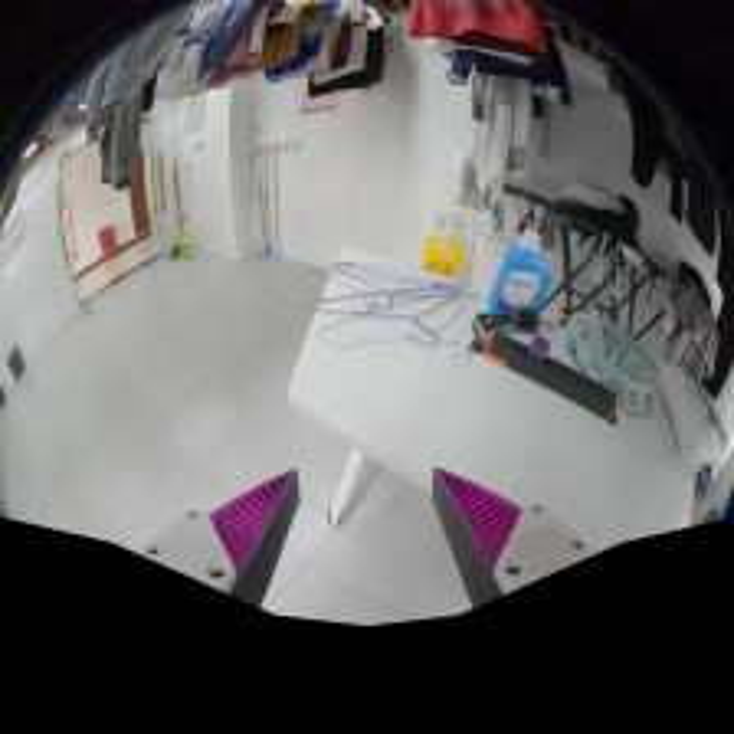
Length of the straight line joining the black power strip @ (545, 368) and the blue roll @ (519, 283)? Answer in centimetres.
24.4 cm
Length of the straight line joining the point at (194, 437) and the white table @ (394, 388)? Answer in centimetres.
117.4 cm
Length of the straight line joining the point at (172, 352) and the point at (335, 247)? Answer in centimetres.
148.1 cm
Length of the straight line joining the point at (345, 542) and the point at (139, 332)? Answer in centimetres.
205.1 cm
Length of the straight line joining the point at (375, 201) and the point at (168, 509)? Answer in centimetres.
219.0 cm
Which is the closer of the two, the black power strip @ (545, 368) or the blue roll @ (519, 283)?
the black power strip
